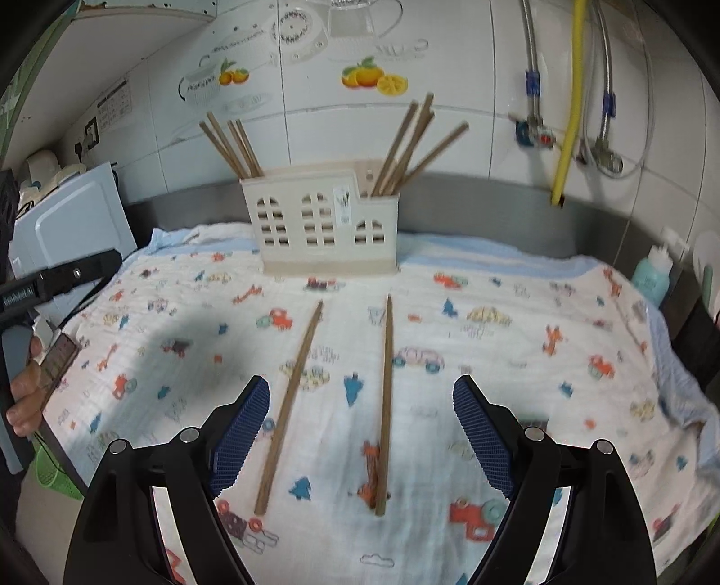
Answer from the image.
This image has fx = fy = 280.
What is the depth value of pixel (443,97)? Around 30.9 cm.
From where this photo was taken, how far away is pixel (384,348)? Around 27.0 cm.
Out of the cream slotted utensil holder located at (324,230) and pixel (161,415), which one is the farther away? The cream slotted utensil holder located at (324,230).
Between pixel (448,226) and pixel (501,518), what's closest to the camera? Pixel (501,518).
